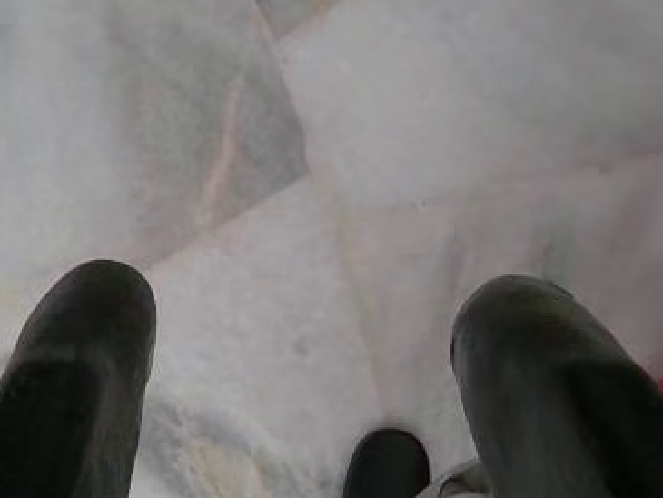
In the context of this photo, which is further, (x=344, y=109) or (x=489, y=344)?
(x=344, y=109)

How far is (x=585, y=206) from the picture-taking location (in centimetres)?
69.1

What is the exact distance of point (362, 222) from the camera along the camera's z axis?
68.0 cm

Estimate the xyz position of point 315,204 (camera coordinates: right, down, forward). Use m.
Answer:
(-0.017, -0.040, 0.682)

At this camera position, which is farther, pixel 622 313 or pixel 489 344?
pixel 622 313

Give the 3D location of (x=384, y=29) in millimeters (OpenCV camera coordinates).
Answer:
(47, -206, 717)

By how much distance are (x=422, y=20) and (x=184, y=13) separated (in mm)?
228

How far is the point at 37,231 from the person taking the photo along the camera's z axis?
67.8 cm

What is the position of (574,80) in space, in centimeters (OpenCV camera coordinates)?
(22.2, -15.4, 71.5)

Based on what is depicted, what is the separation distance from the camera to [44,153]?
69.2cm

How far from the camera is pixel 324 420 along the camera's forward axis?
2.121 feet

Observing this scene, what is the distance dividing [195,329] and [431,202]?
0.798ft

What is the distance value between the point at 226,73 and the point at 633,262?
409mm

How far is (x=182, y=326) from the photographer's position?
2.162ft

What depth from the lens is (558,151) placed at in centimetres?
70.0

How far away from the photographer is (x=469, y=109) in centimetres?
70.5

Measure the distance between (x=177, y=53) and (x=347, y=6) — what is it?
6.67 inches

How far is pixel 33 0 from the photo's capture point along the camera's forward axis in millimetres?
721

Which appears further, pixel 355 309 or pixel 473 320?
pixel 355 309

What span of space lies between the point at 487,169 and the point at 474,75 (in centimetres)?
9.2

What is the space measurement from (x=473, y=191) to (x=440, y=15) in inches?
6.86
